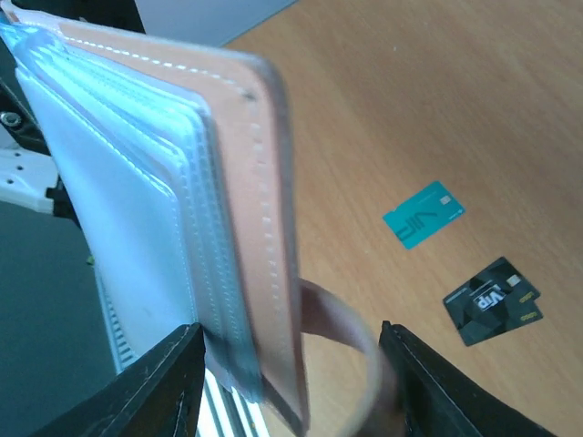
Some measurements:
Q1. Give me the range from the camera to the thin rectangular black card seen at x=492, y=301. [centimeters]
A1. 38.8 cm.

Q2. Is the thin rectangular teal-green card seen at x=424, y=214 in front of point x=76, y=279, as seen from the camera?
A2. Yes.

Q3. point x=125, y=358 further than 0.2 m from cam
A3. Yes.

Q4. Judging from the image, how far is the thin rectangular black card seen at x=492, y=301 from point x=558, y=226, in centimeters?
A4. 11.4 cm.

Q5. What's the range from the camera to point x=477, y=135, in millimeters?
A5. 456 mm.

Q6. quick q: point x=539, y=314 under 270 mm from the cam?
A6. No.

